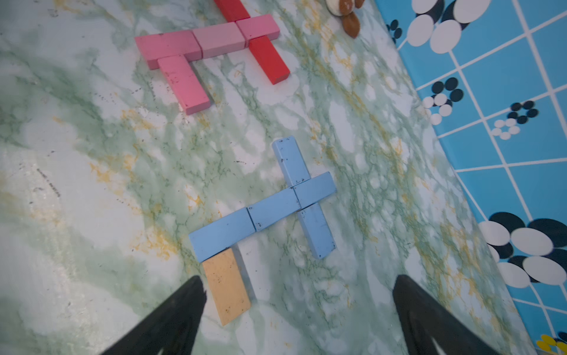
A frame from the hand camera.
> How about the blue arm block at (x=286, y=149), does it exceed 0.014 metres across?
Yep
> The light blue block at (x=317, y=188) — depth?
0.265 metres
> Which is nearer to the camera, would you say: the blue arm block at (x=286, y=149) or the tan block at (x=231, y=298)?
The tan block
